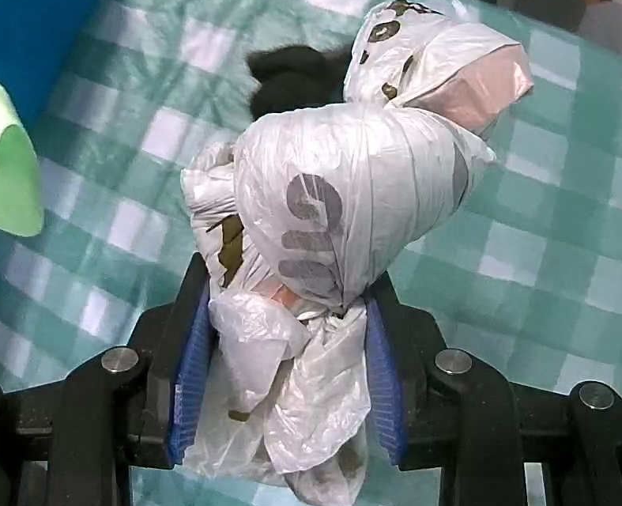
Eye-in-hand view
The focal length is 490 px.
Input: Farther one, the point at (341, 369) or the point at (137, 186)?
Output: The point at (137, 186)
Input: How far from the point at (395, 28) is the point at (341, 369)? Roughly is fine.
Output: About 79 mm
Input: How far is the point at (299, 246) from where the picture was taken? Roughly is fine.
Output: About 93 mm
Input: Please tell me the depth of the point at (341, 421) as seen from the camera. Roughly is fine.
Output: About 106 mm
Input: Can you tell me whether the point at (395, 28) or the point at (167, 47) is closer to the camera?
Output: The point at (395, 28)
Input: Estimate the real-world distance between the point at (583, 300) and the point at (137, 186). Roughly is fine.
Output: About 274 mm
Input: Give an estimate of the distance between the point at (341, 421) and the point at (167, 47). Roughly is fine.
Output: About 261 mm
